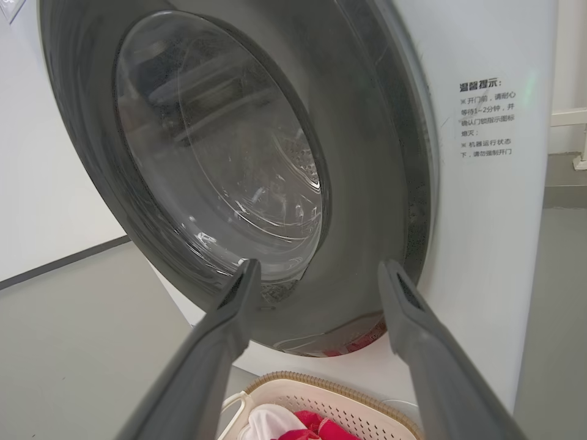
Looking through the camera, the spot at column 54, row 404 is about 82 cm away.
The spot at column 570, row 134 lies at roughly 95 cm from the camera.
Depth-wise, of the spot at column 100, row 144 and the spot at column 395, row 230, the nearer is the spot at column 395, row 230.
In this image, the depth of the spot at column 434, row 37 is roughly 19 cm.
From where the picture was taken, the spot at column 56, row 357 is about 105 cm away.
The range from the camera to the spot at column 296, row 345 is 38 cm.
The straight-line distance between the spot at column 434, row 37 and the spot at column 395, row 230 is 13 cm.
